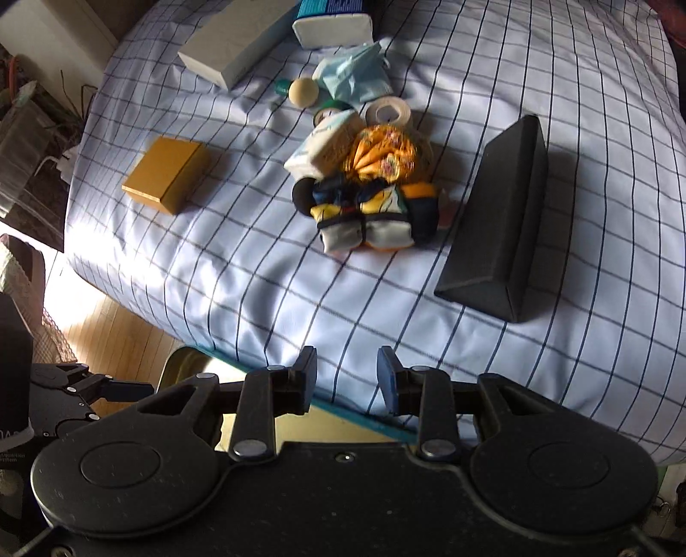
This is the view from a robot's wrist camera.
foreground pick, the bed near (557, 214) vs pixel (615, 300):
pixel (615, 300)
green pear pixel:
not in the image
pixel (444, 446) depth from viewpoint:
56 mm
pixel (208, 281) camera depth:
287 mm
